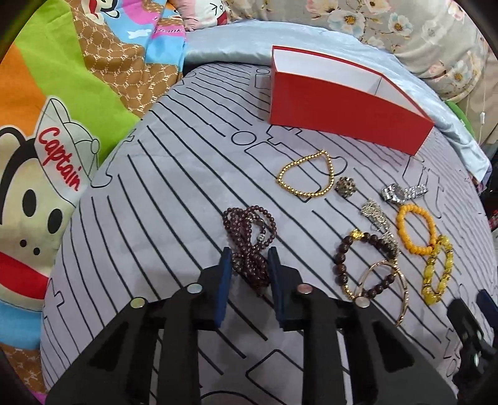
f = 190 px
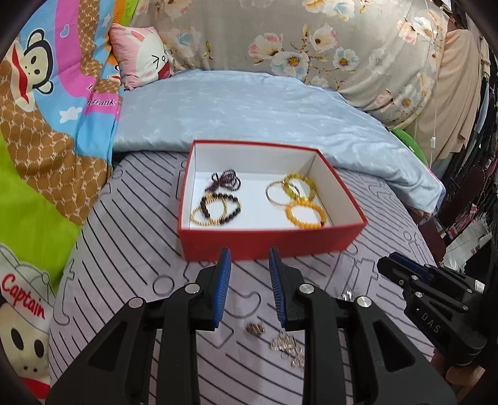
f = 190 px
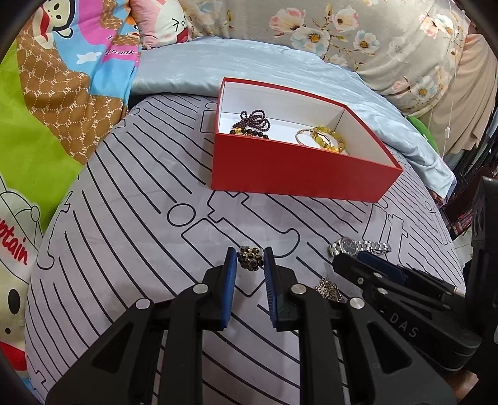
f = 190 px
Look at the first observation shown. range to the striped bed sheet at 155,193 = 15 cm
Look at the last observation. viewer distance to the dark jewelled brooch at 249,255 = 12 cm
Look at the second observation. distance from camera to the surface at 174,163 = 34 cm
